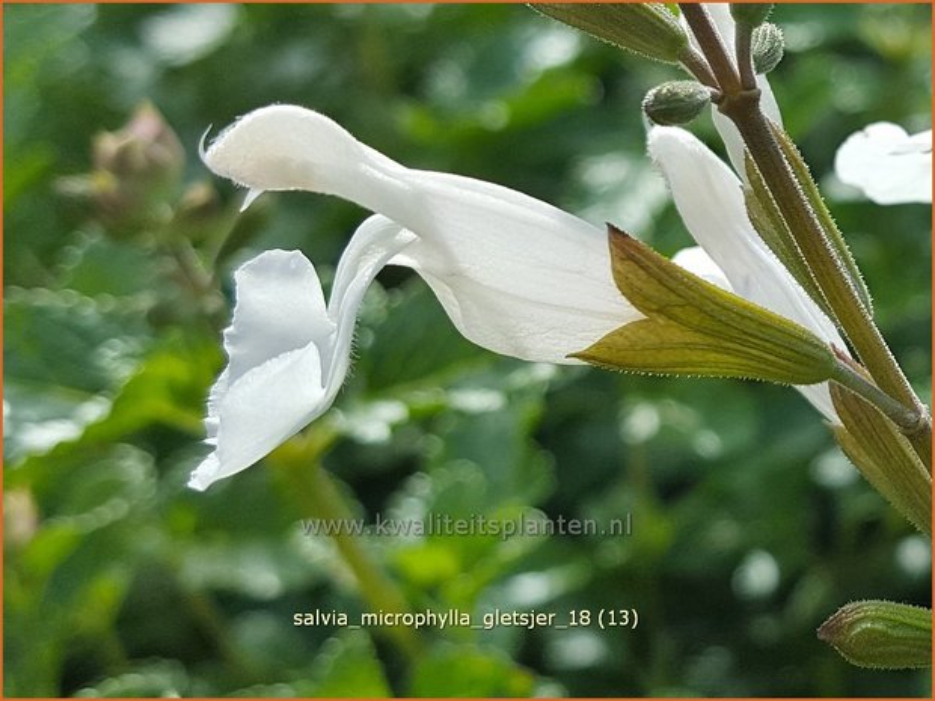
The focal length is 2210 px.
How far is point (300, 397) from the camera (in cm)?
10.0
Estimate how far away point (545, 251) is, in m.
0.110
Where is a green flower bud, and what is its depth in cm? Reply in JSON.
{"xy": [881, 635], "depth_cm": 10.6}
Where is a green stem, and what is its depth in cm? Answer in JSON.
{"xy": [828, 266], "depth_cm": 10.0}
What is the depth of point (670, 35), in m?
0.101
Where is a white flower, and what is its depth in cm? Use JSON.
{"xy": [426, 232], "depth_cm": 10.9}
